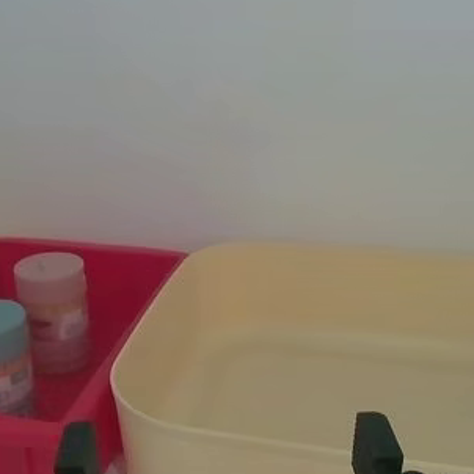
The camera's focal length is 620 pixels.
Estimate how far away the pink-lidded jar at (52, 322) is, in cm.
45.3
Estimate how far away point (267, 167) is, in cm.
51.0
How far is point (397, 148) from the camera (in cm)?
48.3
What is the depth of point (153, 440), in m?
0.29
